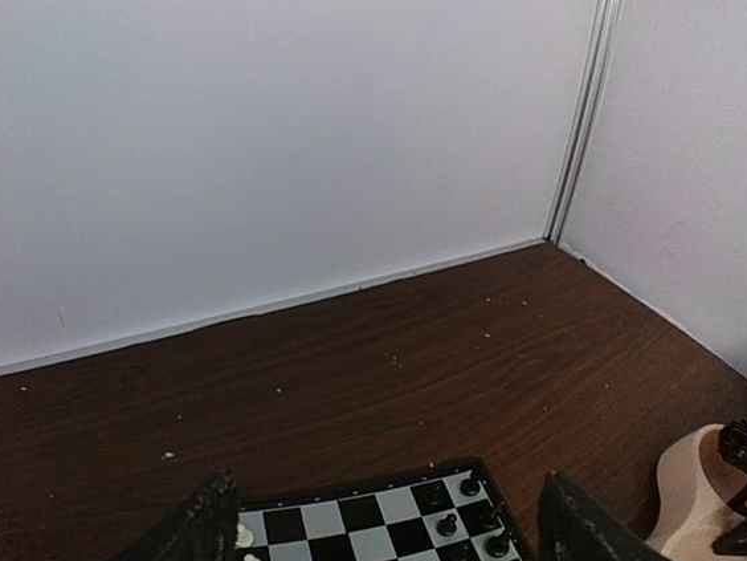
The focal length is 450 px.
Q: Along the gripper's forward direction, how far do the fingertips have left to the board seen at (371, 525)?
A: 14.2 centimeters
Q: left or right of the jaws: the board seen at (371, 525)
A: left
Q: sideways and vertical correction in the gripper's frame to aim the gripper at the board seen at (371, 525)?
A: left 1.4 centimeters; down 23.6 centimeters
